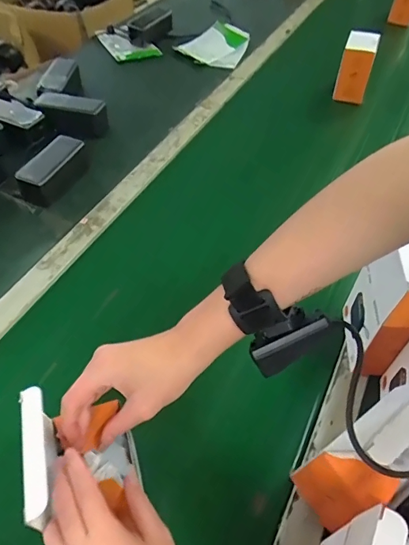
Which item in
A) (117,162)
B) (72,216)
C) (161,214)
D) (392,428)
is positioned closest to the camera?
(392,428)

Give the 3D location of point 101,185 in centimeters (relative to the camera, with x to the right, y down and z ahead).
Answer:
(-19.2, -16.1, 79.3)

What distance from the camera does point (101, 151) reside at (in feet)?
2.63

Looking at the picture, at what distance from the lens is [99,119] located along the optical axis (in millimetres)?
808

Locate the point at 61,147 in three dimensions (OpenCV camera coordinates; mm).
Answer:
(-243, -214, 730)

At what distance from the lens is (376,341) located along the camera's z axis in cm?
46.5

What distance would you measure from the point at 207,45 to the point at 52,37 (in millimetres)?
1037

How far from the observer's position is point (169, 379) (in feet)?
1.10

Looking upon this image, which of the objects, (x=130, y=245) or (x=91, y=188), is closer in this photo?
(x=91, y=188)

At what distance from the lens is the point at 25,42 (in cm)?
179.0

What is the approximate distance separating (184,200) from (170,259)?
0.18 metres

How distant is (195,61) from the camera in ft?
3.44

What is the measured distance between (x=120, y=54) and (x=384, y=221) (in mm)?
996

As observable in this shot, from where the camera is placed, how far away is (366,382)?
532 millimetres

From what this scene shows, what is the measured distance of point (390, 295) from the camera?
0.43 metres

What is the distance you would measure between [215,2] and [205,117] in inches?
24.39

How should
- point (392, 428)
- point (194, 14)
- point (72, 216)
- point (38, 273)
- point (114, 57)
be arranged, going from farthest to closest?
point (194, 14), point (114, 57), point (72, 216), point (38, 273), point (392, 428)

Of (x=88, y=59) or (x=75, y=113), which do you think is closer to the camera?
(x=75, y=113)

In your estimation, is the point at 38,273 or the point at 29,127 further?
the point at 29,127

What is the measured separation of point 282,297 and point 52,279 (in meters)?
0.41

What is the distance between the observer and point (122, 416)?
35.1 cm

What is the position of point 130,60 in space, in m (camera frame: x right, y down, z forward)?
(-0.184, -0.529, 1.066)

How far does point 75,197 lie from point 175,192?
0.51 m
